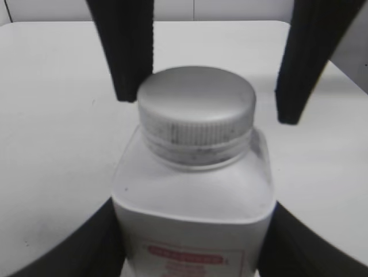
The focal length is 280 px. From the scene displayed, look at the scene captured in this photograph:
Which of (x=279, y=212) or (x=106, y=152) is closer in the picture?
(x=279, y=212)

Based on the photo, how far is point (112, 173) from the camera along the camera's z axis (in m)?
0.207

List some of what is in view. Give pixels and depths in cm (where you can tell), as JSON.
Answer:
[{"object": "white ribbed cap", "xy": [197, 98]}, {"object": "bottle", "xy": [192, 196], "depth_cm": 8.2}]

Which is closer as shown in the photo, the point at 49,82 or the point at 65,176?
the point at 65,176

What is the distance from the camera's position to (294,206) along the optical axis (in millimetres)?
185

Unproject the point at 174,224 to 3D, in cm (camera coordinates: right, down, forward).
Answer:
(-0.3, 2.8, 8.2)

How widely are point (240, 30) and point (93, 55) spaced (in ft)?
0.826

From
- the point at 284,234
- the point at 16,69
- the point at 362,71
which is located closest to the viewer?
the point at 284,234

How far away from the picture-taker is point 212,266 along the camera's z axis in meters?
0.090

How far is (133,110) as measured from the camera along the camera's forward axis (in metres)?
0.278

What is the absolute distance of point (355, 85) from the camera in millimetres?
328

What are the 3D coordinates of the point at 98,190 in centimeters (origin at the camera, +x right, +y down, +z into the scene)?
(-5.8, 4.2, 19.4)

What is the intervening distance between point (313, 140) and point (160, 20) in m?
0.409

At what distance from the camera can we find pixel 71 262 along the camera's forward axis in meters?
0.072

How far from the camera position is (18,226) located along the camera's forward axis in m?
0.171

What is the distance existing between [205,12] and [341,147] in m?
0.399

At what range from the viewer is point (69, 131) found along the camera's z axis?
0.251 m

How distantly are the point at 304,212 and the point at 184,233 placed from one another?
0.413 ft
